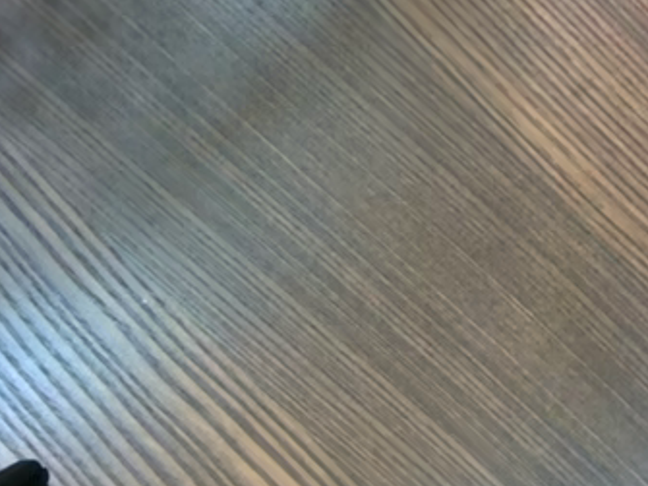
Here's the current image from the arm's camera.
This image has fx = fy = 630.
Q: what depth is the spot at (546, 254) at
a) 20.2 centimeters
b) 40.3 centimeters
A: a
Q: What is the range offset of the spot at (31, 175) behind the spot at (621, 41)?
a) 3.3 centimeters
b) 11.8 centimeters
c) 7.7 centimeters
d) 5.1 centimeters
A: a
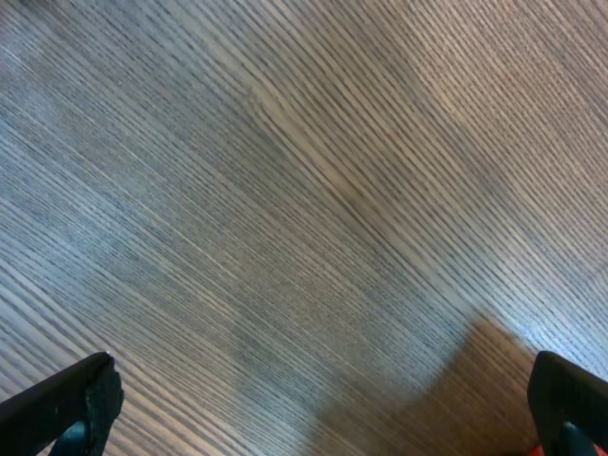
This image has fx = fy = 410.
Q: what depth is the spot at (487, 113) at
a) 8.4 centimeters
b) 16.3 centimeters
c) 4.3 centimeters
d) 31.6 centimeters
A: b
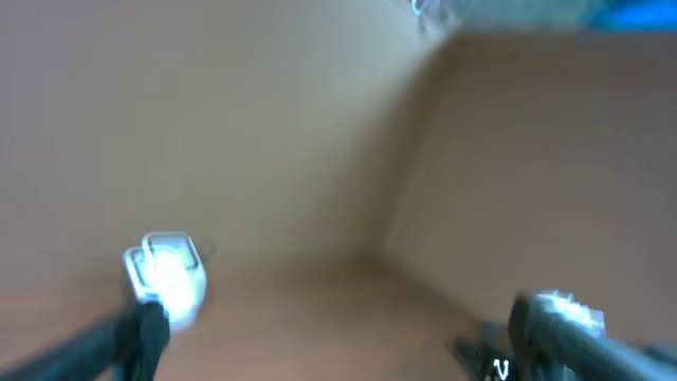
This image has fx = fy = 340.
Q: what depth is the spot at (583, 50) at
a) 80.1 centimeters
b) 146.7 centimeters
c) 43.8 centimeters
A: a
